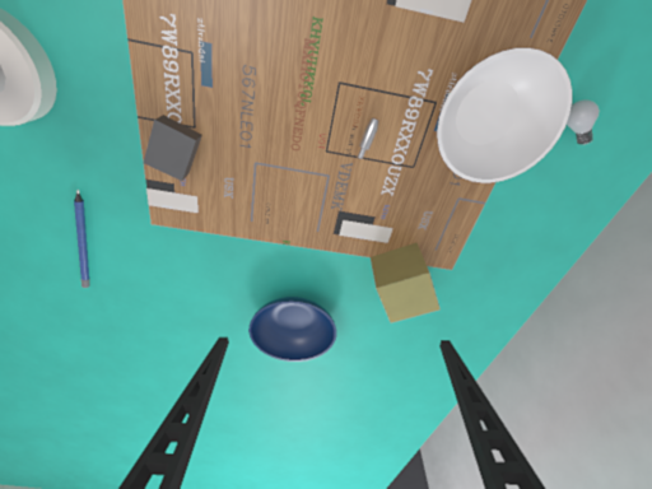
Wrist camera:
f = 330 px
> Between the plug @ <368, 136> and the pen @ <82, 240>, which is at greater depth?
The pen.
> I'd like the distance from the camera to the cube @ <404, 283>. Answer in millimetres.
Approx. 331 mm.
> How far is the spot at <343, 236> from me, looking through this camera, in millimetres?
Approx. 365 mm.
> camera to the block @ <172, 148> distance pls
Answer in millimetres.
Approx. 292 mm.
